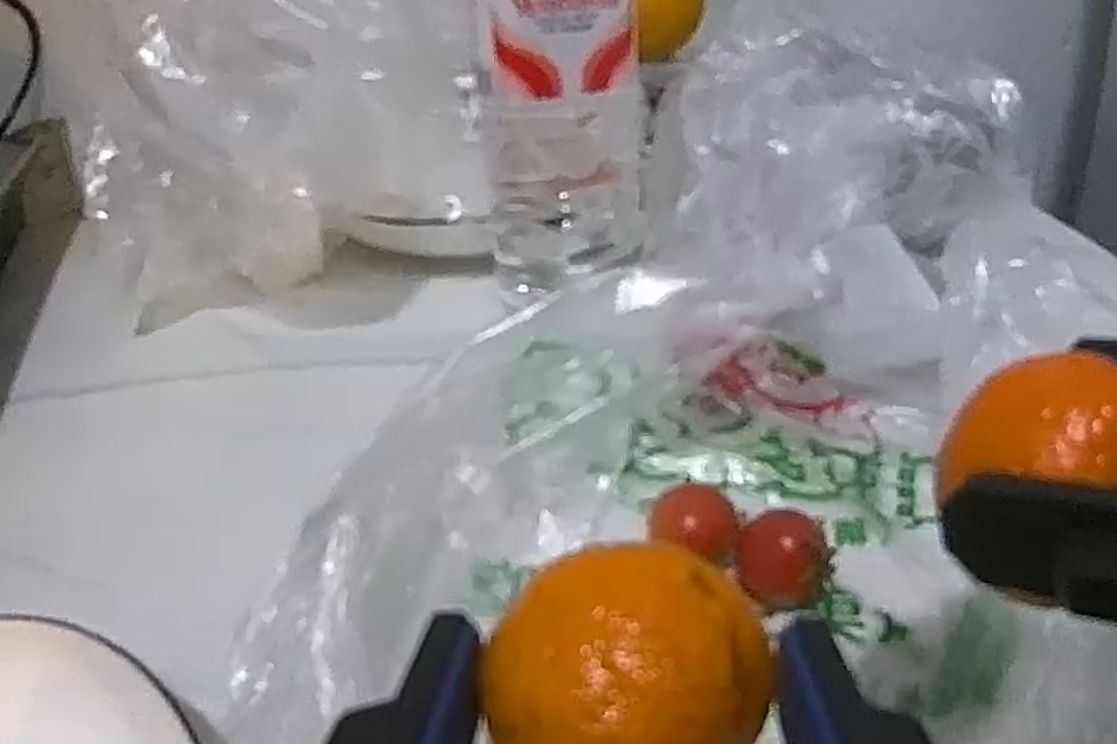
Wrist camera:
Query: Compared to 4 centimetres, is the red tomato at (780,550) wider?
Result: no
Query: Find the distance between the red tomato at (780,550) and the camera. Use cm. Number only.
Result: 23.6
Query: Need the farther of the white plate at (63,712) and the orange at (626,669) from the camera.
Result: white plate
